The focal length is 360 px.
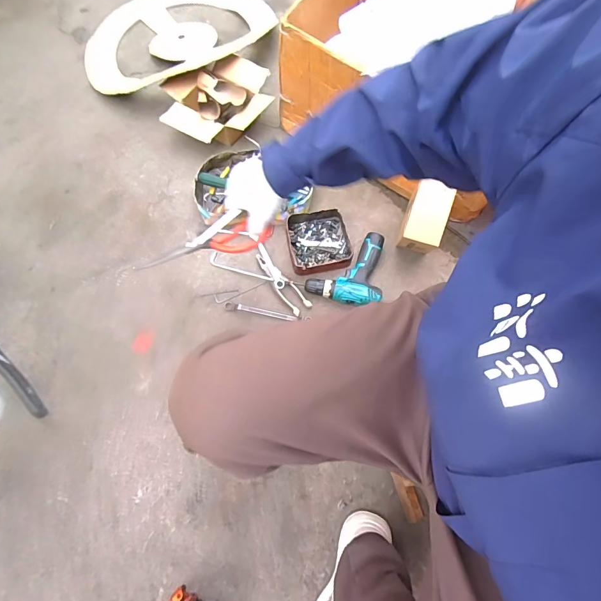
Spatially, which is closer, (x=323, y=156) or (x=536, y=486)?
(x=536, y=486)

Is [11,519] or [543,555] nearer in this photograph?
[543,555]

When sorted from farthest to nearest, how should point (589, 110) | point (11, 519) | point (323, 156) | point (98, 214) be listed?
point (98, 214) → point (11, 519) → point (323, 156) → point (589, 110)

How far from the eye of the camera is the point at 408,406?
1.367 feet

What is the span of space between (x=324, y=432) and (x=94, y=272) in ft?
2.716

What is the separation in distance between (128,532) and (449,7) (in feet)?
4.302

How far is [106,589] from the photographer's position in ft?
2.299

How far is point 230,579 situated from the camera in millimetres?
710

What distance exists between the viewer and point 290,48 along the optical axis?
0.881m

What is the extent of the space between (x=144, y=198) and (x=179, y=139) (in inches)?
8.38

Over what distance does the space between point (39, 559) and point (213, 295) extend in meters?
0.640

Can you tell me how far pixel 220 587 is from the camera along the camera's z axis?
704 millimetres

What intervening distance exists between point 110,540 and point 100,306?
51.2cm

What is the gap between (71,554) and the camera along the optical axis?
733 millimetres

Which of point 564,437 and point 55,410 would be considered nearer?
point 564,437

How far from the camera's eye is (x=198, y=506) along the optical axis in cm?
76.0

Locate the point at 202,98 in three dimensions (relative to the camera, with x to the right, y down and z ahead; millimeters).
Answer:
(-276, -571, 1018)

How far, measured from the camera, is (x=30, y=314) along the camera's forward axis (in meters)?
0.911

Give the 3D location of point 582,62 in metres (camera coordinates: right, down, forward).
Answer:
(0.148, -0.125, 0.191)

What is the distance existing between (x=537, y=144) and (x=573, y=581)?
235 millimetres

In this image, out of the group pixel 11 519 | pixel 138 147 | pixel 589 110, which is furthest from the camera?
pixel 138 147

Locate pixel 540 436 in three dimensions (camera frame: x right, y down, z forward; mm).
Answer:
(129, 73, 197)

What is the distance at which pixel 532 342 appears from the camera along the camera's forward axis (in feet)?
0.631
